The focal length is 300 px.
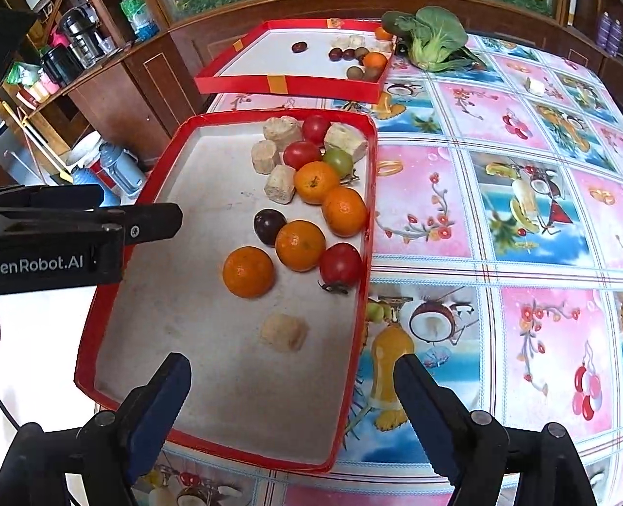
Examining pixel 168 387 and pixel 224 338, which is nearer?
pixel 168 387

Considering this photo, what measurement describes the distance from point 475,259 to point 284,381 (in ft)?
0.564

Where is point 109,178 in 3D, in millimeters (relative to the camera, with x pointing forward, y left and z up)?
(1352, 1109, 438)

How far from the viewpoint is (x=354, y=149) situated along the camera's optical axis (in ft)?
0.832

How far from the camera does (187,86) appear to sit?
48.19 inches

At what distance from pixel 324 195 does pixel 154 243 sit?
0.524ft

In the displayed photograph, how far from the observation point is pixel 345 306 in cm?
20.5

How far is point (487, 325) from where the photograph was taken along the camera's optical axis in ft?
0.611

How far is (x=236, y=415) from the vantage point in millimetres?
174

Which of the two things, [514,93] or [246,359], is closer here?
[246,359]

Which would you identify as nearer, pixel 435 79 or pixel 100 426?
pixel 100 426

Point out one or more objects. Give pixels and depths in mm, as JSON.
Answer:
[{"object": "flowery fruit-print cloth", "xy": [526, 185], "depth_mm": 240}, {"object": "green leafy vegetable", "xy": [433, 39], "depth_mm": 315}, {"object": "dark plum", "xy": [269, 227], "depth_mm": 220}]

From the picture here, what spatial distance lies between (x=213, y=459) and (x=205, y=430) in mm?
23

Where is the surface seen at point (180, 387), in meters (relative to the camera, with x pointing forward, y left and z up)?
(0.092, 0.047, -0.048)

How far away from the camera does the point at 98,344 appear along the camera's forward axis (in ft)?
0.630

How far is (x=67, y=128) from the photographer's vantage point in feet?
4.384

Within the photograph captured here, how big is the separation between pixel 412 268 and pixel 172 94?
4.824 ft

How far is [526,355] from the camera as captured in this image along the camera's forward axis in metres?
0.169
